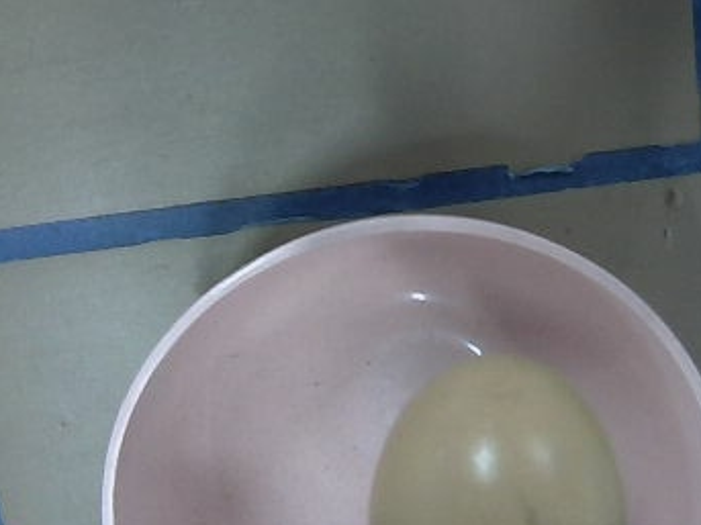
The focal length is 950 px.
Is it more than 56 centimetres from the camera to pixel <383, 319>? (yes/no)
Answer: no
